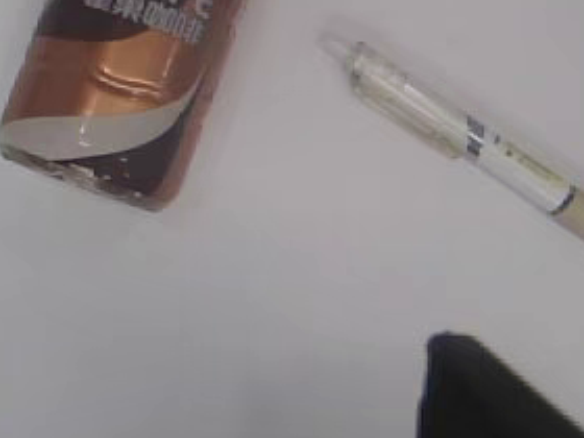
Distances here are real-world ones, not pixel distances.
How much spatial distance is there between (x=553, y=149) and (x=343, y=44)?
80 millimetres

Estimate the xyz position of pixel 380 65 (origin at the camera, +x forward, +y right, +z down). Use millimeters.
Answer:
(344, 29, -51)

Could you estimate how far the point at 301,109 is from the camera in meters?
0.35

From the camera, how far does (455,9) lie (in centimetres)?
35.6

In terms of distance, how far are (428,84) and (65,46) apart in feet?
0.43

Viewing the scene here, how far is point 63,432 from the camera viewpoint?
0.34 m

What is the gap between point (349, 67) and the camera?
346mm

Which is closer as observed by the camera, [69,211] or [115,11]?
[115,11]

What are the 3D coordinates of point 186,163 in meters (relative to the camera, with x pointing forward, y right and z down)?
(0.312, -0.032, -0.017)

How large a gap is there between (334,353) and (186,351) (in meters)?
0.05

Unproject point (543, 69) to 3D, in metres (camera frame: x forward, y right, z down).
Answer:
(0.360, 0.085, -0.051)

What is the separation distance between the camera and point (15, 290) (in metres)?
0.34

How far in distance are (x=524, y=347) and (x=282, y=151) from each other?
0.344 feet

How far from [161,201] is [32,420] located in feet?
0.32

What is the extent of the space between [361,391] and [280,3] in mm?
134

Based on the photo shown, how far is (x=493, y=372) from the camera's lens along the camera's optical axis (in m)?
0.11

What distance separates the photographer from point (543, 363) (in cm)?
36.4

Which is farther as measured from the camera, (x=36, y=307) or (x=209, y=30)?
(x=36, y=307)

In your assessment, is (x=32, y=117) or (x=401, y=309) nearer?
(x=32, y=117)

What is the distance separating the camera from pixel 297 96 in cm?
35.0

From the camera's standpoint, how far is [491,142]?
1.146 feet
